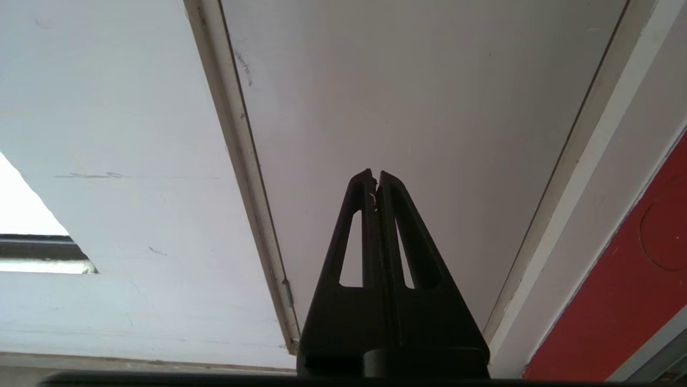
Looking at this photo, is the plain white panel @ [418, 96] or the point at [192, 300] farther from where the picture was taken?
point at [192, 300]

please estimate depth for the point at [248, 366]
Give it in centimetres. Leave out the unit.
111.2

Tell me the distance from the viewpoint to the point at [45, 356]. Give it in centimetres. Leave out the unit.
120.9

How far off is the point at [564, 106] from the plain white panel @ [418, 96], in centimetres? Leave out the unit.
21.2

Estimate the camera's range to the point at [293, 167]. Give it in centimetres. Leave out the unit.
62.5

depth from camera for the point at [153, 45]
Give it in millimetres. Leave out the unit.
472

